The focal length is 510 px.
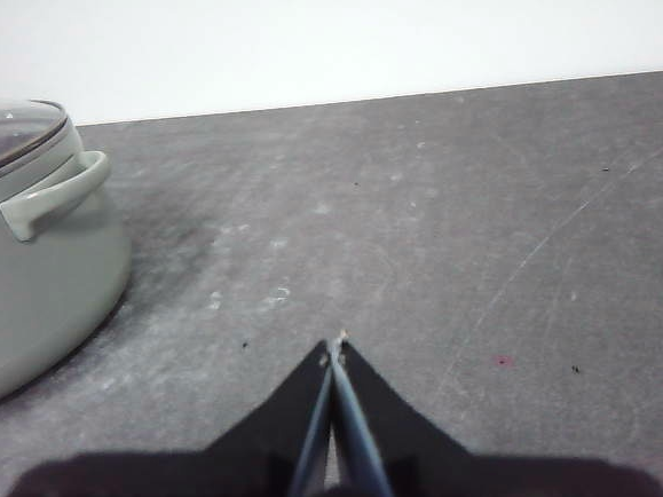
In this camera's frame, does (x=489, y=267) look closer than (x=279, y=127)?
Yes

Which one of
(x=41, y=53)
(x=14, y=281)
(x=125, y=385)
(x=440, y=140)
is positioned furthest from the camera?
(x=41, y=53)

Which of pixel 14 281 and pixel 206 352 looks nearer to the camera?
pixel 14 281

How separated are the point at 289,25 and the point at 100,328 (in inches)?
20.35

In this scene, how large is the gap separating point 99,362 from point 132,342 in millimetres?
24

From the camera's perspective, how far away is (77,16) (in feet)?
2.550

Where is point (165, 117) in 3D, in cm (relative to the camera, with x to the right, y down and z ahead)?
(-27.1, -21.4, 84.8)

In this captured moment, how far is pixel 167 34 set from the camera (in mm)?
767

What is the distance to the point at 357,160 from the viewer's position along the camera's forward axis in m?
0.565

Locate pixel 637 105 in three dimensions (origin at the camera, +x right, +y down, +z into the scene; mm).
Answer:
(331, -155, 563)

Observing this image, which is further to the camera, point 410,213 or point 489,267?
point 410,213

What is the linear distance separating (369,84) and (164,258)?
0.434 meters

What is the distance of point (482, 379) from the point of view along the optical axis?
0.910 ft

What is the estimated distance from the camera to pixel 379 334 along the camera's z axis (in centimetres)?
32.1

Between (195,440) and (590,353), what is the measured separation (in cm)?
21.8

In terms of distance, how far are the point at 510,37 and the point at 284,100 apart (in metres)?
0.327

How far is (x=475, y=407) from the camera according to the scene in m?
0.264

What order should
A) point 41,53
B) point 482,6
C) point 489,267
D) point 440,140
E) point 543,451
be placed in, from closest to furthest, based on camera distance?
point 543,451
point 489,267
point 440,140
point 482,6
point 41,53

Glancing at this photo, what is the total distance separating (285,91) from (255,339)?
534 millimetres

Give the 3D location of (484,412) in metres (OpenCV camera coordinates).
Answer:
(0.077, 0.083, 0.260)

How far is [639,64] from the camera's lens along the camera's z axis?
0.655m

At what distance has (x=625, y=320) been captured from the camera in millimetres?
297

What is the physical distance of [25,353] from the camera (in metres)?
0.303
